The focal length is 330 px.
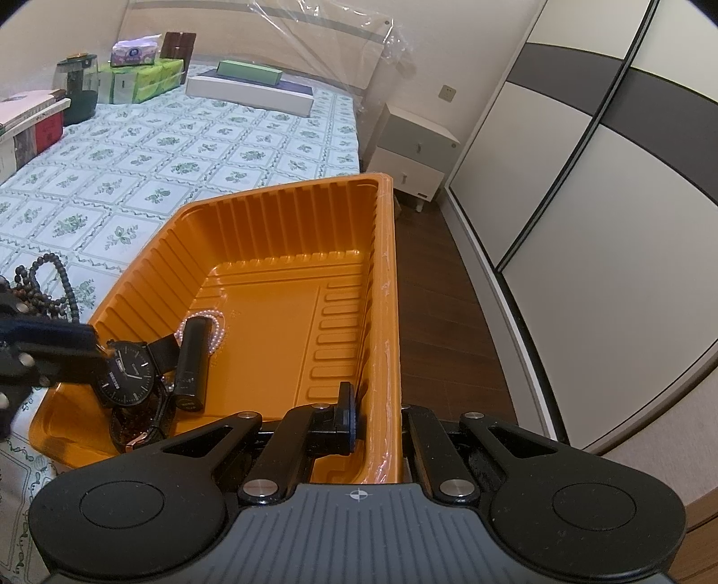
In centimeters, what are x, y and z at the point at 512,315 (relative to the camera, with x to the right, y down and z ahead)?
(60.1, 1.7, 121.7)

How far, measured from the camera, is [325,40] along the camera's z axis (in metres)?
1.305

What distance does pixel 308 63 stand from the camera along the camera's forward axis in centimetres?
138.0

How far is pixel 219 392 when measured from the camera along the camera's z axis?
0.650 feet

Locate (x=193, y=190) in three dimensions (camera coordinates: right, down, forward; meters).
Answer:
(-0.225, -0.164, 0.397)

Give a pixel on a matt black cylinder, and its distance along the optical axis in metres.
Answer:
(193,361), 0.194 metres

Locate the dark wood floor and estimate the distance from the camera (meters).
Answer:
(440, 314), 1.287 meters

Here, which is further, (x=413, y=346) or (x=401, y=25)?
(x=401, y=25)

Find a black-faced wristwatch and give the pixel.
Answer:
[126, 371]

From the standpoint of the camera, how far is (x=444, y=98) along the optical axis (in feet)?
5.304

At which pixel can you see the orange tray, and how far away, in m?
(278, 215), 0.289 m

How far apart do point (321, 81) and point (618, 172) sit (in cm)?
144.3

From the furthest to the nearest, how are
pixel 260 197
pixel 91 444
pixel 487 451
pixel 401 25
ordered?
pixel 401 25, pixel 260 197, pixel 91 444, pixel 487 451

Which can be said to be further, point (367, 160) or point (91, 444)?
point (367, 160)

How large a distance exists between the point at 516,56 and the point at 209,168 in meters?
1.881

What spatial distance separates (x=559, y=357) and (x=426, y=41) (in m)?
1.683

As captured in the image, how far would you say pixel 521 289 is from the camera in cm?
121.5

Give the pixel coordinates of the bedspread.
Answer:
(148, 157)

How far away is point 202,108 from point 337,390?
2.541 ft

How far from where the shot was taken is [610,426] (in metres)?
0.701

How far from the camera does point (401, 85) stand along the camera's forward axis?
1.550 m

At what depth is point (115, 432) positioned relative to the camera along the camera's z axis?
148 mm
